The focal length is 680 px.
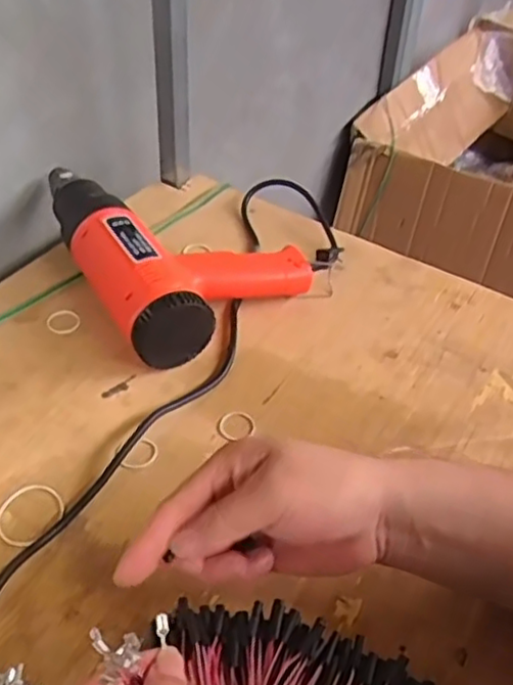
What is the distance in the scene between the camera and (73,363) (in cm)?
58.9

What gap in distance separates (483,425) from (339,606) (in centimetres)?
20.8

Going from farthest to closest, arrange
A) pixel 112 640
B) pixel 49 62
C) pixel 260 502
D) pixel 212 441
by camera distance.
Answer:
pixel 49 62 > pixel 212 441 > pixel 112 640 > pixel 260 502

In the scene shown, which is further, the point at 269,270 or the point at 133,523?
the point at 269,270

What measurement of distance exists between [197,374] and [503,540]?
0.295 meters

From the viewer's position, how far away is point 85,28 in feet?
2.402

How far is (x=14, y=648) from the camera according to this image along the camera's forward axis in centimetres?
39.8

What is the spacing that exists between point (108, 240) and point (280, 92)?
69.7 cm

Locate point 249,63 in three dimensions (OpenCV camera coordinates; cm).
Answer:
(-1.0, -43.3, 109.1)

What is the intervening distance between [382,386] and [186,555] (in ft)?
0.871

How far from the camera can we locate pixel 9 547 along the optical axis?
1.496ft

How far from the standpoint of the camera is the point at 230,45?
3.471 feet

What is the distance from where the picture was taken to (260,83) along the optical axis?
3.710 ft

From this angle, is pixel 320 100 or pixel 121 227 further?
pixel 320 100

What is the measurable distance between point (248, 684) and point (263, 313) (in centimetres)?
33.4

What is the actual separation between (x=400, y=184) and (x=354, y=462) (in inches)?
45.48

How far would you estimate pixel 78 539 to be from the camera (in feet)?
1.513

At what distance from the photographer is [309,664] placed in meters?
0.391

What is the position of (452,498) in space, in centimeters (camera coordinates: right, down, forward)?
(10.9, 8.7, 37.2)

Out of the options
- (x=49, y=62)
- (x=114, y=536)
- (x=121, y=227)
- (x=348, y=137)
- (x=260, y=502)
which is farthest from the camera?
(x=348, y=137)

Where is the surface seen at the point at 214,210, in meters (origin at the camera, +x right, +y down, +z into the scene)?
(-0.046, -0.143, 0.754)

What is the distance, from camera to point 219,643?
1.299 ft

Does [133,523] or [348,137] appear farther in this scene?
[348,137]
